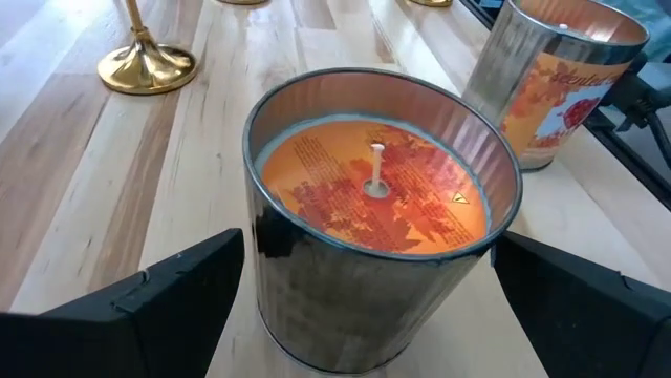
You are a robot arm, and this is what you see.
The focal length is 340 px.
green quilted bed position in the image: not in this picture
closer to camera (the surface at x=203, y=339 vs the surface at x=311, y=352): the surface at x=203, y=339
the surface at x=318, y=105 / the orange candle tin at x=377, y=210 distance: 1.7 inches
